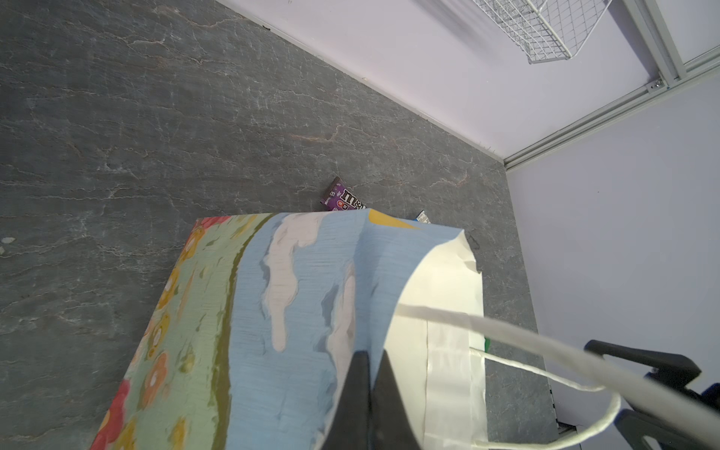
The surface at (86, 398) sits 22.7 centimeters from the camera.
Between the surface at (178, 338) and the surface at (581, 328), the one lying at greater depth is the surface at (581, 328).
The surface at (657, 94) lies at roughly 59.4 centimeters from the camera.
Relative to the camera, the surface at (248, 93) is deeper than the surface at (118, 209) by 12.3 centimeters.
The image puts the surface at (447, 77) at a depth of 58.8 centimeters.
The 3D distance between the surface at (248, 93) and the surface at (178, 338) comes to 36.0 centimeters.
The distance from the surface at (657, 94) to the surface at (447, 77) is 50.0 centimeters.
